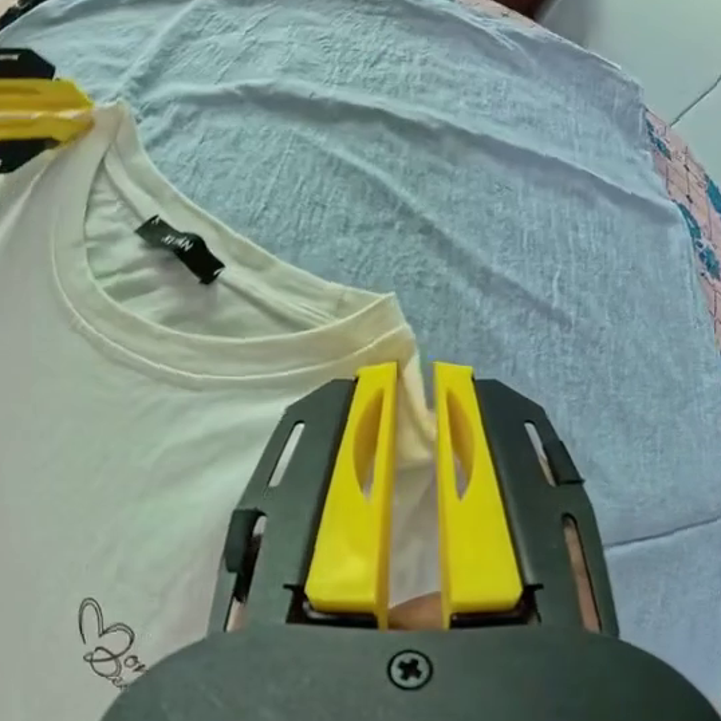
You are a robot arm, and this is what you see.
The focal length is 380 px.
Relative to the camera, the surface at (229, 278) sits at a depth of 19.5 centimetres.
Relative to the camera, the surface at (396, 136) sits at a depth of 25.1 centimetres.
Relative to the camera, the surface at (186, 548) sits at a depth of 14.7 centimetres.
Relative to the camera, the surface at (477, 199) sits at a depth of 24.5 centimetres.
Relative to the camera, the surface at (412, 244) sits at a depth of 22.3 centimetres.
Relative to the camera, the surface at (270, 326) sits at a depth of 19.0 centimetres.
